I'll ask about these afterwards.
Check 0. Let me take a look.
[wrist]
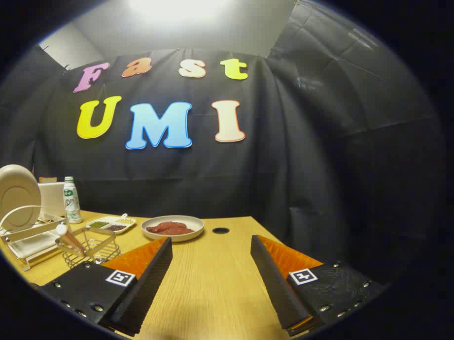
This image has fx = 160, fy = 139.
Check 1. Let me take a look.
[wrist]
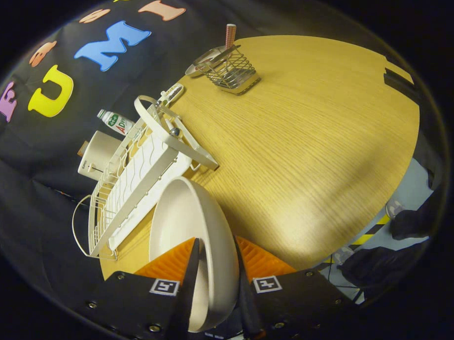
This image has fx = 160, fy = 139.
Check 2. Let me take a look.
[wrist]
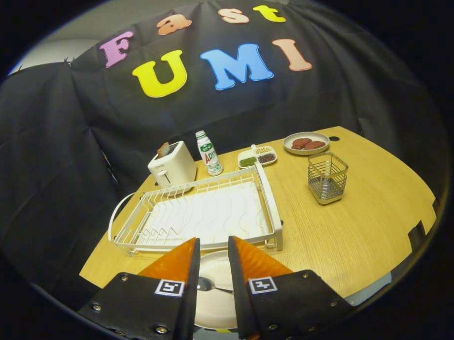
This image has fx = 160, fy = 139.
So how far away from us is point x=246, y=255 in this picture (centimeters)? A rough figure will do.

Approximately 10 cm.

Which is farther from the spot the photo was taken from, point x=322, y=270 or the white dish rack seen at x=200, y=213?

The white dish rack seen at x=200, y=213, it's more distant.

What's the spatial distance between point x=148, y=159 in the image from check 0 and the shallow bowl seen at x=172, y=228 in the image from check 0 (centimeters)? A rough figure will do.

That's roughly 45 cm.

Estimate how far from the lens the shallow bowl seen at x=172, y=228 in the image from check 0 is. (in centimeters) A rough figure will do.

Around 42 cm.

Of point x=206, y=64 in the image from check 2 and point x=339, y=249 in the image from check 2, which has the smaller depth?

Pretty sure it's point x=339, y=249 in the image from check 2.

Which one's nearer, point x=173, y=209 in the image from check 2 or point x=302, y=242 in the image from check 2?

Point x=302, y=242 in the image from check 2.

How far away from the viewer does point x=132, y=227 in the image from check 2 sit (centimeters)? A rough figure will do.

45 cm, roughly.

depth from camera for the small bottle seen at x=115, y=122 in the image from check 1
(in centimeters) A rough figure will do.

That's 40 cm.

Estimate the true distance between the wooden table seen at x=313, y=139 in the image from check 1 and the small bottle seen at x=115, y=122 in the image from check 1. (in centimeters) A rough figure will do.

52 cm

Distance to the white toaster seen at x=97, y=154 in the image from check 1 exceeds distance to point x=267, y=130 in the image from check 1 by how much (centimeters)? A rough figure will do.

Just about 17 cm.

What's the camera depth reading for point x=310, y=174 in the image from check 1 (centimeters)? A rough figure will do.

About 15 cm.

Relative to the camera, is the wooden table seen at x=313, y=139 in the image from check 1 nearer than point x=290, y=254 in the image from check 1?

no

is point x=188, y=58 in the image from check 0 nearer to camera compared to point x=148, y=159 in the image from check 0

no

